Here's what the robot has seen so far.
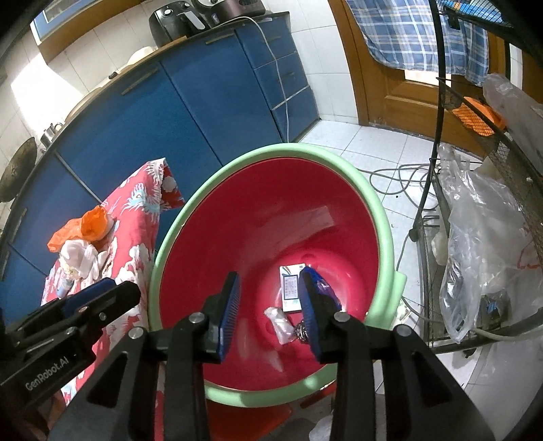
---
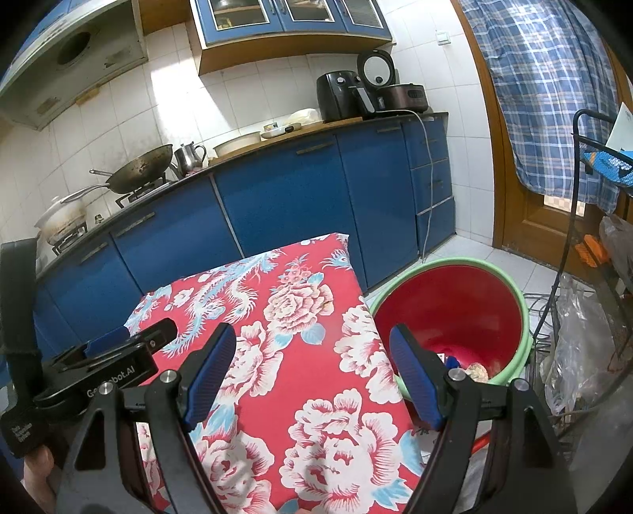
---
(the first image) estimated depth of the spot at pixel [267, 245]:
35.8 centimeters
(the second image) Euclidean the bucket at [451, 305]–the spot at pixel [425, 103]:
111.3 centimeters
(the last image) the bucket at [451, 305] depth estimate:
40.3 centimeters
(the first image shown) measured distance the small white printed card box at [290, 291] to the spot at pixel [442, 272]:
48.3 centimeters
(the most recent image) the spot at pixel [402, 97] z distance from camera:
95.0 centimeters
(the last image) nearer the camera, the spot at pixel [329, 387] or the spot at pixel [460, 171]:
the spot at pixel [329, 387]
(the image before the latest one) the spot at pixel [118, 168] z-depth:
55.8 centimeters
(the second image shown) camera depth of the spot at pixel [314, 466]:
15.7 centimeters
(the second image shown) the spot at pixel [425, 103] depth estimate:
97.2 centimeters
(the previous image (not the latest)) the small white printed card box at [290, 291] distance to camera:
36.8 centimeters
